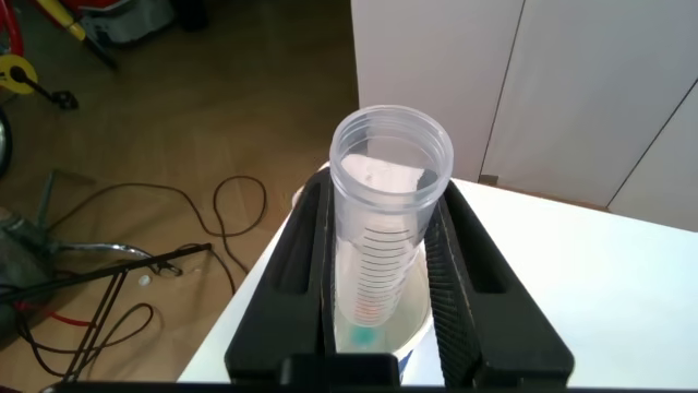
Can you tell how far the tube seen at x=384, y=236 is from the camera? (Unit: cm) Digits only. 10.5
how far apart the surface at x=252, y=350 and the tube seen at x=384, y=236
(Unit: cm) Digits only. 5.2
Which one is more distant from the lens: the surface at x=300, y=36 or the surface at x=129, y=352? surface at x=300, y=36
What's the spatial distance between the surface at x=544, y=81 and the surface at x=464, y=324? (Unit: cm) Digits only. 102.2
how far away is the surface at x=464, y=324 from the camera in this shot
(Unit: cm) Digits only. 7.5
